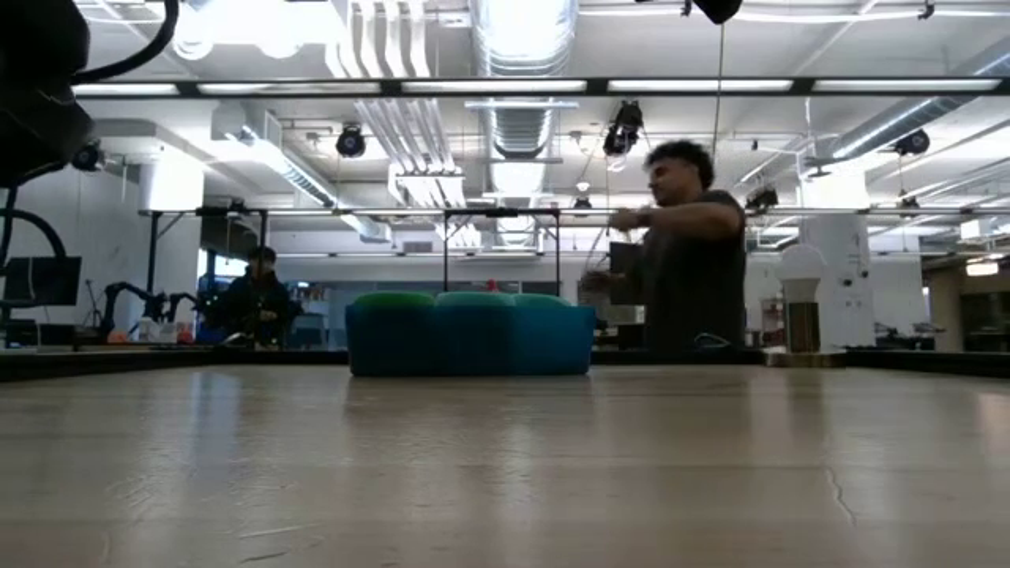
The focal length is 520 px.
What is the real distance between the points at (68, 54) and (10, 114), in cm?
8.0
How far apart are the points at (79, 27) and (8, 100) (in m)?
0.074
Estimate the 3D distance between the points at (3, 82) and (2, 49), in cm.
4.1
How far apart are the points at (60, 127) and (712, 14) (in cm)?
45.4
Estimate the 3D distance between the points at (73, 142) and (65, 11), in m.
0.090
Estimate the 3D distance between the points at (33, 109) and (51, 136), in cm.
1.2
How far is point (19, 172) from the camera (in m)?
0.245
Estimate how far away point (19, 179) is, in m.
0.245
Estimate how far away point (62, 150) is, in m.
0.235
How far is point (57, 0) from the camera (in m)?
0.173
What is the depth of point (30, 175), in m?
0.245
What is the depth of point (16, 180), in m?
0.245
